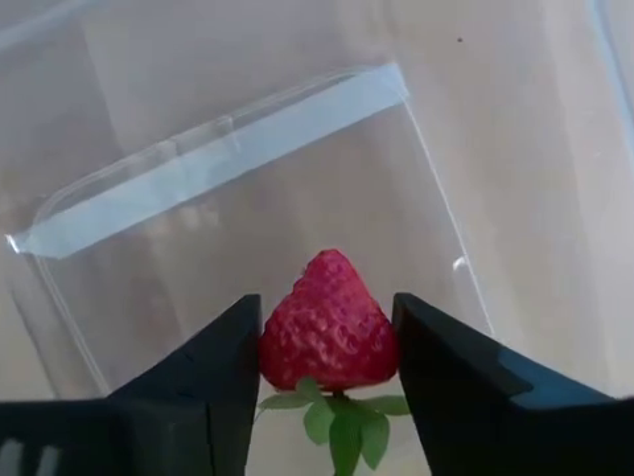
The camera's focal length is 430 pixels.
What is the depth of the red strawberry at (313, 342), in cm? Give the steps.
True size ≈ 2.9 cm
Endpoints: (264, 375), (375, 301)
Size in pixels = sqrt((375 - 264)^2 + (375 - 301)^2) = 133 px
Distance = focal length * true size / size in pixels = 430 * 2.9 / 133 = 9.4 cm
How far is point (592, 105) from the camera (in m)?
0.136
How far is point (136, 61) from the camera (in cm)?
12.2
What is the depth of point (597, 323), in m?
0.147
